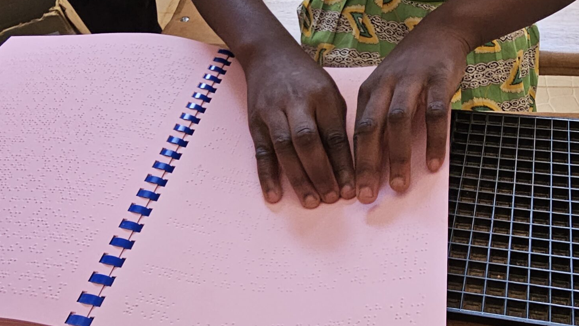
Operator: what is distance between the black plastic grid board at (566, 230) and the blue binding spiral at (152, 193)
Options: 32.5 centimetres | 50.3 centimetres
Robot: 32.5 centimetres
